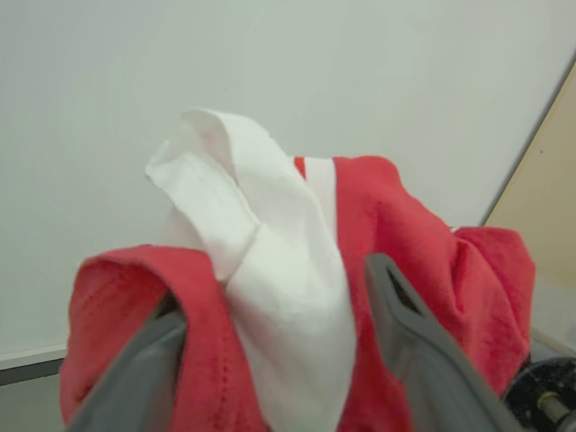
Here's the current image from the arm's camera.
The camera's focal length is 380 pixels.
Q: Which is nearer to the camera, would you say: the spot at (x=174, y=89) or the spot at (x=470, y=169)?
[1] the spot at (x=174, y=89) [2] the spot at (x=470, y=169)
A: 1
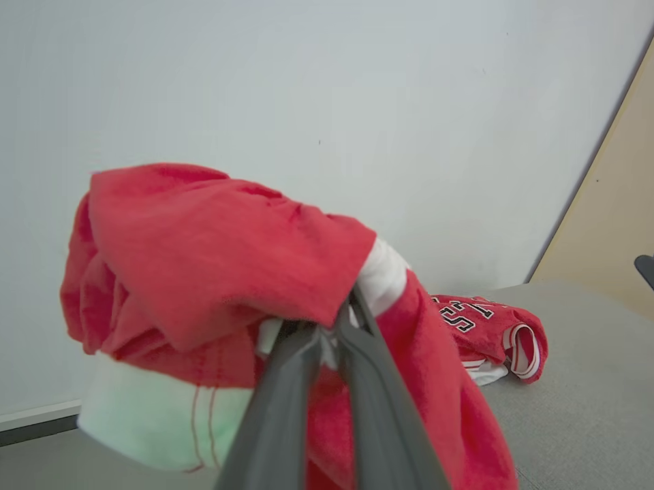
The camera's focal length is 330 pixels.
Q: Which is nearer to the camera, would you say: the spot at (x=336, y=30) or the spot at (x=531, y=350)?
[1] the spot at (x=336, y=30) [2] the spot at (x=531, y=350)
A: 2
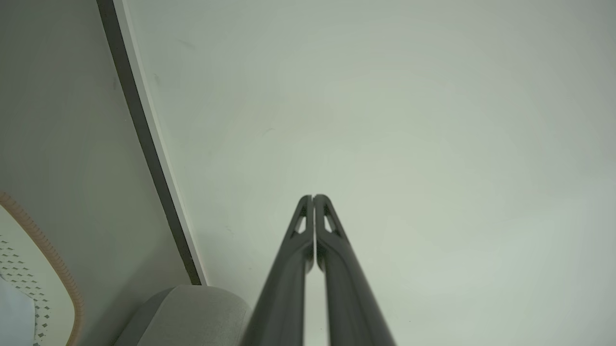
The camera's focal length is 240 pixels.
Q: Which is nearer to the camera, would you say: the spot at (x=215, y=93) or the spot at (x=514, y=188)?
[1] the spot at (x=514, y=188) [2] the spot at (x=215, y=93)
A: 2
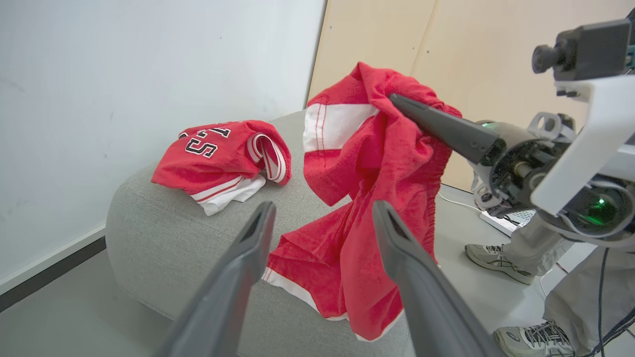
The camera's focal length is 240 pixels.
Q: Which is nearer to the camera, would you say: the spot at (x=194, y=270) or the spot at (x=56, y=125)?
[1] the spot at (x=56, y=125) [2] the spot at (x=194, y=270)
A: 2
